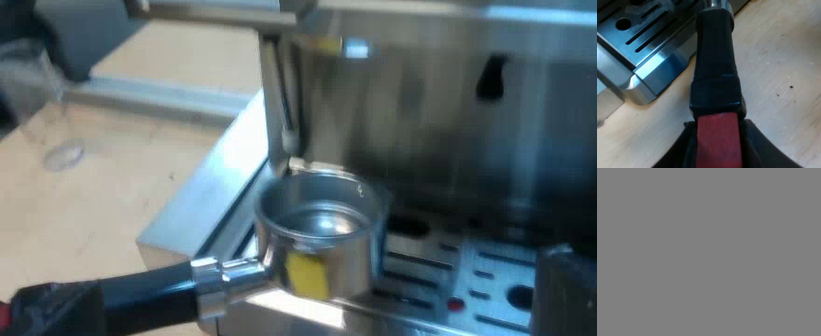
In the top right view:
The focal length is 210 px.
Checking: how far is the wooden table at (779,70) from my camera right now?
29.7 cm from the camera.
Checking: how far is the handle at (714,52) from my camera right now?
12.0 cm from the camera.
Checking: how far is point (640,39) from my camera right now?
24.6 cm from the camera.
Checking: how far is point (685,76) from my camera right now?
29.1 cm from the camera.
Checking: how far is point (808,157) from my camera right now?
25.0 cm from the camera.
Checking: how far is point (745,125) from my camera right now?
10.7 cm from the camera.
